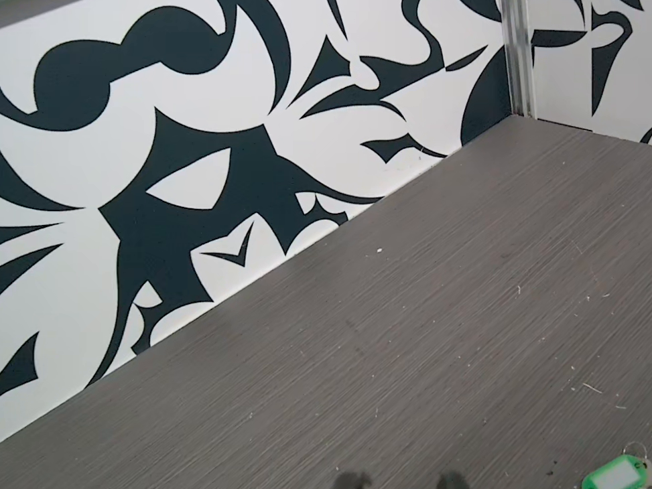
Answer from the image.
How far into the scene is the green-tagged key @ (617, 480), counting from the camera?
around 30.0 cm

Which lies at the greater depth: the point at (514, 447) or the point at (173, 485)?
the point at (173, 485)

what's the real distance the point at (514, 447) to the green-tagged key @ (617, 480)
around 7.7 cm

